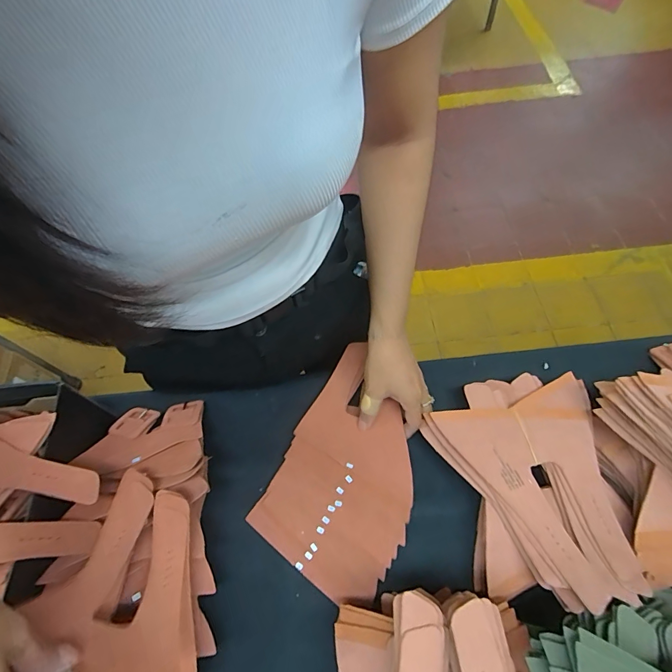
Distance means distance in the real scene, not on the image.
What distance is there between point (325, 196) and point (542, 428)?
0.35 metres

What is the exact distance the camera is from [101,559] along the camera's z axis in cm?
36.7

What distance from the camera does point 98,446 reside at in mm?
477

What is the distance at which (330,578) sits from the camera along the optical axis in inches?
16.75

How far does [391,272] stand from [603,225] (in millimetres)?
1580

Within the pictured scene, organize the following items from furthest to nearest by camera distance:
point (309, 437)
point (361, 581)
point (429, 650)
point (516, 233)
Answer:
1. point (516, 233)
2. point (309, 437)
3. point (361, 581)
4. point (429, 650)

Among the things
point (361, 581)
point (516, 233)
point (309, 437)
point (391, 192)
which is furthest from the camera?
point (516, 233)

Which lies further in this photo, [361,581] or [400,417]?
[400,417]

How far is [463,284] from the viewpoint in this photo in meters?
1.49

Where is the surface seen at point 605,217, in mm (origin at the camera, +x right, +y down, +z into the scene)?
(1091, -478, 1596)

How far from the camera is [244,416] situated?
51.9 centimetres

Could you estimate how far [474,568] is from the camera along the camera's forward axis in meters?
0.42

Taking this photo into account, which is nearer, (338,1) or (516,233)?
(338,1)

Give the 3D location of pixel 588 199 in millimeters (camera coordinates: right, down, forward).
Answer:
(1068, -580, 1670)

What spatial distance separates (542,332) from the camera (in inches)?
55.11

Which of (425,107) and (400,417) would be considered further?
(400,417)

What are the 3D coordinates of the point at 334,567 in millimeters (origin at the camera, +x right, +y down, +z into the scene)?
(-1, 251, 428)

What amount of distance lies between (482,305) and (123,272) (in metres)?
1.41

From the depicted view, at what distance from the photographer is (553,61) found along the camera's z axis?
6.628 feet

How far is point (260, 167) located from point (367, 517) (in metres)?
0.38

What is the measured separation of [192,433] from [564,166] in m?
1.98

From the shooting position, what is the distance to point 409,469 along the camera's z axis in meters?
0.46

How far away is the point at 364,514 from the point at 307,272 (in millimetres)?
274
